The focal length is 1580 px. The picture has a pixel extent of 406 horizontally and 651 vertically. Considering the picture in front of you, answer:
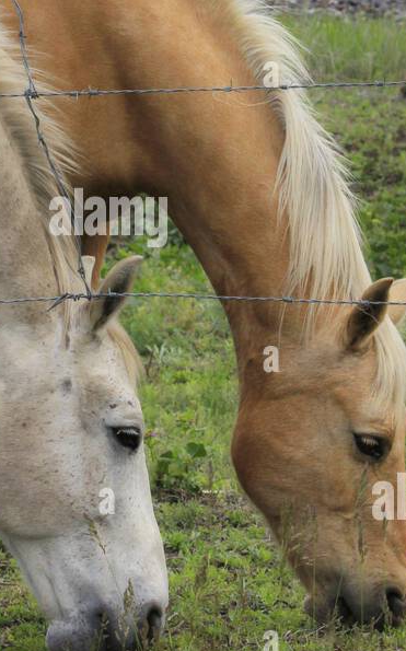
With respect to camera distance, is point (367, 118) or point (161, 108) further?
point (367, 118)

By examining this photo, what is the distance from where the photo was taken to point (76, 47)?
4.83m

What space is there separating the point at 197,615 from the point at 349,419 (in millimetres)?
719

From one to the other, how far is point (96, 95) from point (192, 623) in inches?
62.5

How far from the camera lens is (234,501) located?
595 centimetres

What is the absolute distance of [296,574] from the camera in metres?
4.70

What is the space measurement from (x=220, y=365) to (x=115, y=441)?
3075 mm

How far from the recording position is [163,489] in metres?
6.08

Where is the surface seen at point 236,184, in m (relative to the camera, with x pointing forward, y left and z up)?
(4.70, -0.10, 0.42)

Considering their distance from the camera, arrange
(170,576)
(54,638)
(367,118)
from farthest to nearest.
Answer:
(367,118) → (170,576) → (54,638)

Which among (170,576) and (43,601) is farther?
(170,576)

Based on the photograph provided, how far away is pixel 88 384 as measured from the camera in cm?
419

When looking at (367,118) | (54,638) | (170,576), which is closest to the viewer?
(54,638)

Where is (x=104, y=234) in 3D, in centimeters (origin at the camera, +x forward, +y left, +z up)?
(522, 33, 30)

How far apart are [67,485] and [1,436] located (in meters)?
0.21

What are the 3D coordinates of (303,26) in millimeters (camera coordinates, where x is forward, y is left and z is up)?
(10003, -637, 1891)

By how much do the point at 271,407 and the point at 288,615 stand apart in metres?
0.66

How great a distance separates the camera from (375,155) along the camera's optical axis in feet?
28.9

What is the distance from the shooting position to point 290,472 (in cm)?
463

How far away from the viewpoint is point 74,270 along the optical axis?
14.1ft

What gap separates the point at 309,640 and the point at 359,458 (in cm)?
55

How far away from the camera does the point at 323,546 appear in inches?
181
